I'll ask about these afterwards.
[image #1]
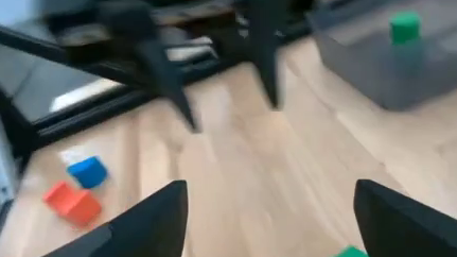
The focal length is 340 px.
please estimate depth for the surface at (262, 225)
approximately 297 mm
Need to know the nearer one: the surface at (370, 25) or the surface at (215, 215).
the surface at (215, 215)
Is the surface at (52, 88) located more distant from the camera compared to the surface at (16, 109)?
yes
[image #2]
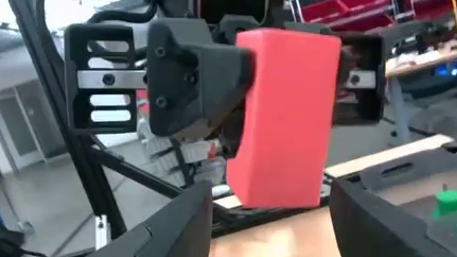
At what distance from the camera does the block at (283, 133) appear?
approximately 115 mm
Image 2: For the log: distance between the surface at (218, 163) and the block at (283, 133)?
approximately 2804 mm
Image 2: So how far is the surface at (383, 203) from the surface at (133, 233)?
approximately 60 mm
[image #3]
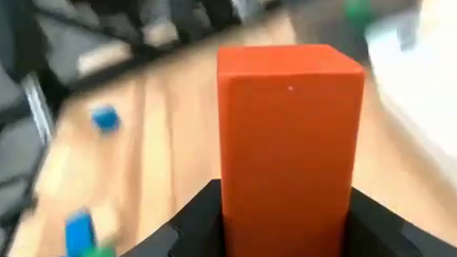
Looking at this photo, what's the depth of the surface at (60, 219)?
approximately 439 mm
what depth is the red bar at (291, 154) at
approximately 71 mm
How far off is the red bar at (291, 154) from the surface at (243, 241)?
approximately 25 mm
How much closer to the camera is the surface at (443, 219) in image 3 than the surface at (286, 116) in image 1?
132 mm
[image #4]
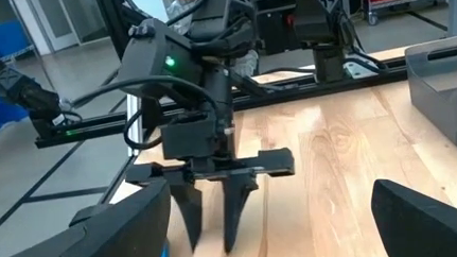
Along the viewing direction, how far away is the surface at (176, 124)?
approximately 321 mm
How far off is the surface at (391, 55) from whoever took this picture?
approximately 700 mm
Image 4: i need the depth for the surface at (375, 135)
approximately 468 mm
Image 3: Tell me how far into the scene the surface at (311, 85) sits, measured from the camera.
approximately 65 mm
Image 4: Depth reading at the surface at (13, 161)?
approximately 2843 mm
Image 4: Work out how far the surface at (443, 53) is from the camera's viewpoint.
approximately 513 mm
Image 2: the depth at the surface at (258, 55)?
approximately 110 mm
